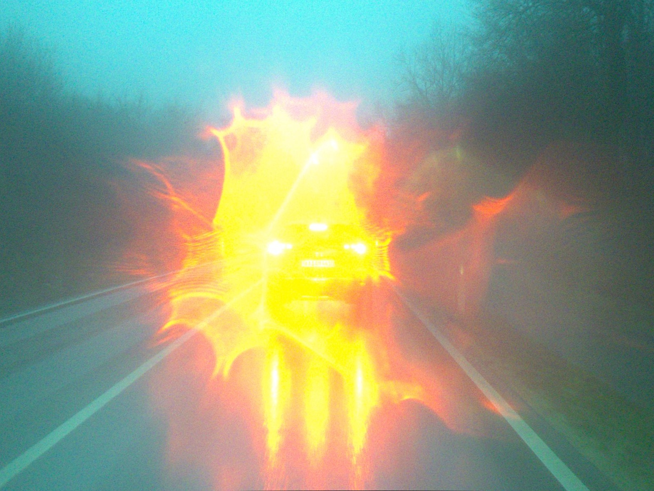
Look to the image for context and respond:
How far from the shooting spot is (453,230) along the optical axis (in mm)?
24173

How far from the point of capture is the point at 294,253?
837 inches

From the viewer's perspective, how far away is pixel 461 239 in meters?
24.2

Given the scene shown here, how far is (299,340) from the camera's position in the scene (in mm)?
21364

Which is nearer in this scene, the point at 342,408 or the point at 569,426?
the point at 569,426

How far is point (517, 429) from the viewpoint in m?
10.7

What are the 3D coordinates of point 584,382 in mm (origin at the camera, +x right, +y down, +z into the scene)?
(2595, 1371, 14073)

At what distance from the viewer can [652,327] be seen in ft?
75.6

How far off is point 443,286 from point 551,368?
878 centimetres

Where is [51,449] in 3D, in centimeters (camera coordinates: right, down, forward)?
(-182, 133, 928)

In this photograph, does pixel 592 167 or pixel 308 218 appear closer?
pixel 308 218

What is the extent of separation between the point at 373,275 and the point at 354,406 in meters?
1.99

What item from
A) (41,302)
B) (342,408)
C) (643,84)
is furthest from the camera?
(643,84)

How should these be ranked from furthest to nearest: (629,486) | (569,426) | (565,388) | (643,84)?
(643,84) → (565,388) → (569,426) → (629,486)

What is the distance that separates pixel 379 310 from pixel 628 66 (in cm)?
2444

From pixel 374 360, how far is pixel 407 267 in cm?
148

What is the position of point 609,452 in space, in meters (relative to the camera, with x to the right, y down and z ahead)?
(1.90, 1.38, 9.39)

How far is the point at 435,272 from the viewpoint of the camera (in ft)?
79.2

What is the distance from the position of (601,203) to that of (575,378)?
98.5ft

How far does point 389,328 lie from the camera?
2120cm

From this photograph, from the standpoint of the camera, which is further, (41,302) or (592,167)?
(592,167)

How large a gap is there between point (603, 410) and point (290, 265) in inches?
393

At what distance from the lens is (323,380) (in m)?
21.2
